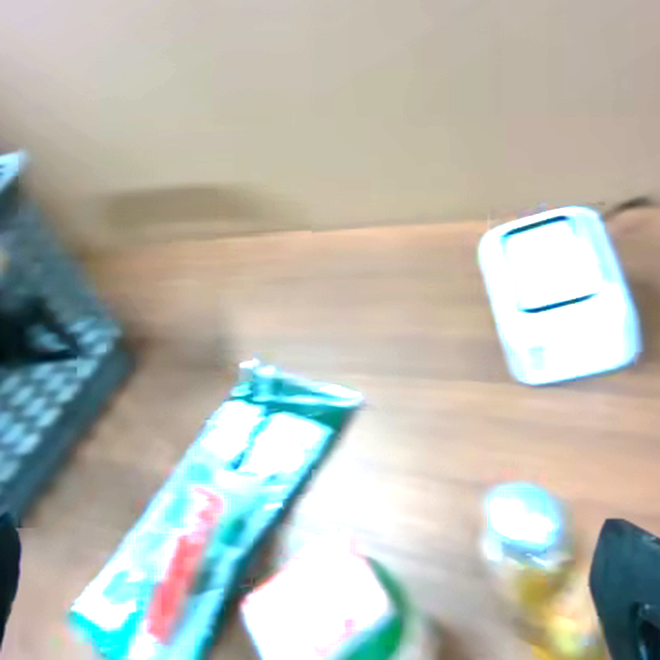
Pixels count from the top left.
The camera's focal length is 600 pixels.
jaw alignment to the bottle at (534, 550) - right 10.3 cm, down 13.3 cm
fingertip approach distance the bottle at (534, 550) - 13.2 cm
